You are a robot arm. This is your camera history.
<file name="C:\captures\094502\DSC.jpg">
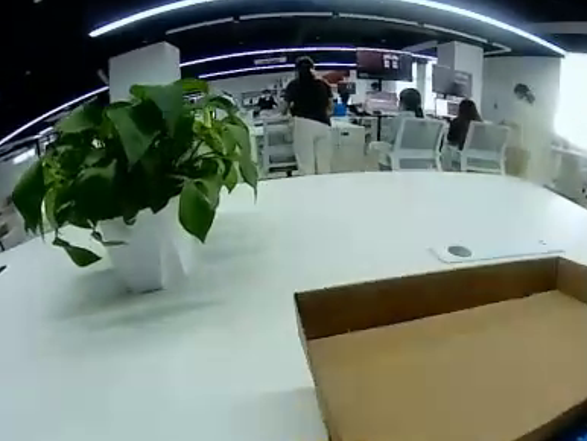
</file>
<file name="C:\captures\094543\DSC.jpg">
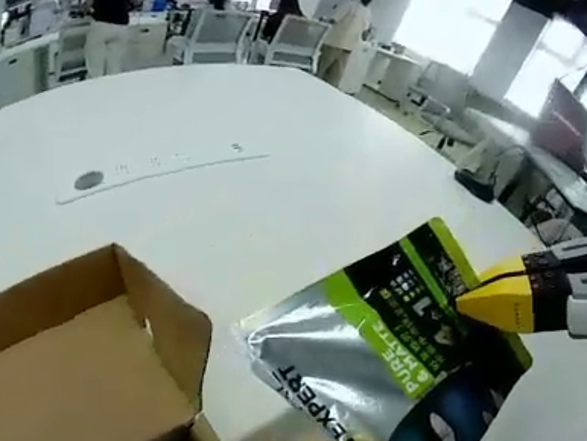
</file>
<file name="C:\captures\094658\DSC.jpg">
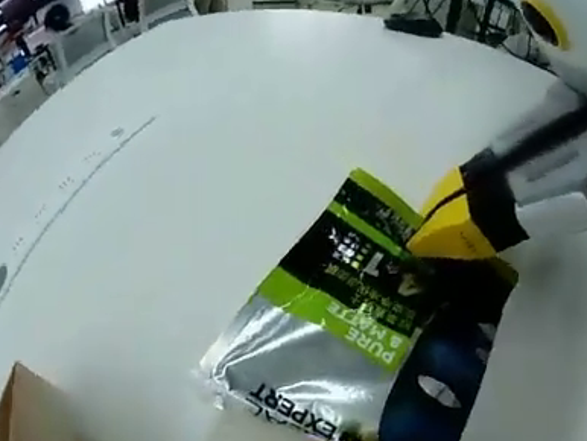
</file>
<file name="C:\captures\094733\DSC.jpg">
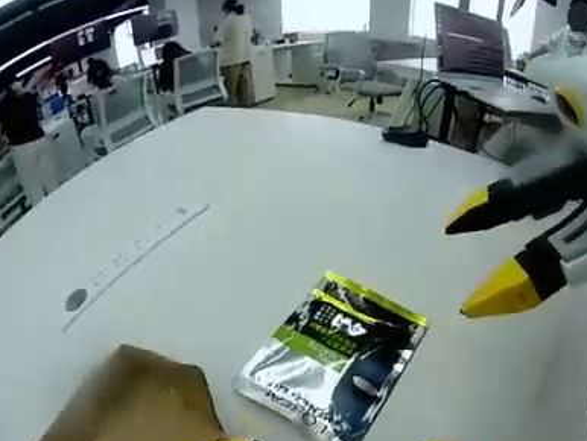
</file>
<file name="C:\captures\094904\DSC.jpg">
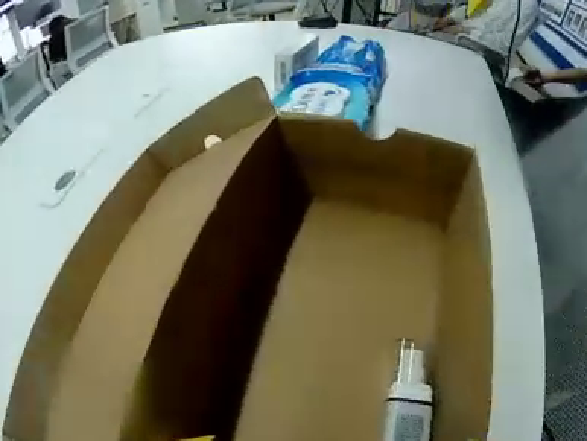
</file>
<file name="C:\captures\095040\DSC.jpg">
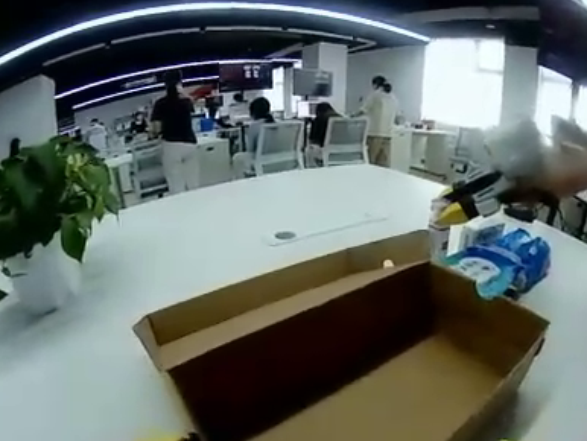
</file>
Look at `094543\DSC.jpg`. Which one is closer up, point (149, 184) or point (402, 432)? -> Point (402, 432) is nearer.
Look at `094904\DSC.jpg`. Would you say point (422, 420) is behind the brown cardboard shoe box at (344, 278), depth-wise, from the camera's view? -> no
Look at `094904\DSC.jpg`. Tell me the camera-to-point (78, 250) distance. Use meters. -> Close to 0.236 m.
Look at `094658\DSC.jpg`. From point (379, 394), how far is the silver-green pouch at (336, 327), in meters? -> Best guess: 0.038 m.
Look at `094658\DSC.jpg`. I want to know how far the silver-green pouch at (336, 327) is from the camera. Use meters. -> About 0.140 m.
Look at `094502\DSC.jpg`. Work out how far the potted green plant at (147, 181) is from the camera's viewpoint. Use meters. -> About 0.357 m.
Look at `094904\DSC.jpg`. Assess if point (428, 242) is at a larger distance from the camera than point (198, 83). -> no
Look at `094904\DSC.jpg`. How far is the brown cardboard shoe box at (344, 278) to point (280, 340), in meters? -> Just about 0.068 m.
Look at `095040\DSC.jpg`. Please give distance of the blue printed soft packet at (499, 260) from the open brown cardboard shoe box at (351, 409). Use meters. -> Close to 0.338 m.
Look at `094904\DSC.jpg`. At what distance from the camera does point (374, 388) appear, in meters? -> 0.183 m.
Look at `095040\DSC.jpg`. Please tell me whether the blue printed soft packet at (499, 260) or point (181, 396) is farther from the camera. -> the blue printed soft packet at (499, 260)
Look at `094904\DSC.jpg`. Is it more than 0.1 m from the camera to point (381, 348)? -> yes
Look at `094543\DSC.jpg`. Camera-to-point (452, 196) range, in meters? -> Approximately 0.525 m.
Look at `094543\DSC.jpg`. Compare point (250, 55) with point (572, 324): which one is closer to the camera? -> Point (572, 324) is in front.
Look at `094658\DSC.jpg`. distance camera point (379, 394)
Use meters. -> It's about 0.112 m away.
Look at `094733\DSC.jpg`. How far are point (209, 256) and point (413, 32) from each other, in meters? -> approx 4.355 m
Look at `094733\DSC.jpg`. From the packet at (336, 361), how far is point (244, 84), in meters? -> 3.522 m
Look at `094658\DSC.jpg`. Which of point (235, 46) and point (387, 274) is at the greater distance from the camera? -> Point (235, 46) is more distant.
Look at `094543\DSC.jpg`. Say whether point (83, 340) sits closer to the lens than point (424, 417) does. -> no
